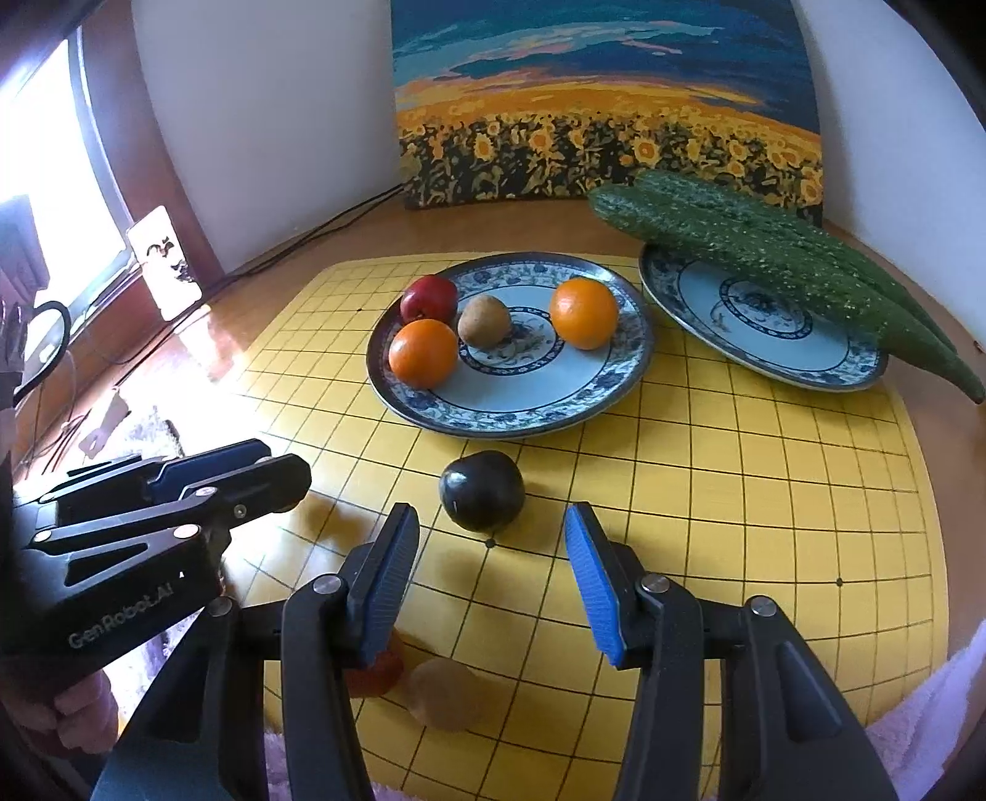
Of the sunflower painting located at <610, 105> and the blue-patterned plate located at <617, 383>, the one farther from the camera is the sunflower painting.
To grasp the dark plum located at <480, 490>, the gripper must open about 3 cm.
The physical width of the kiwi located at <483, 320> comes out to 3 cm.
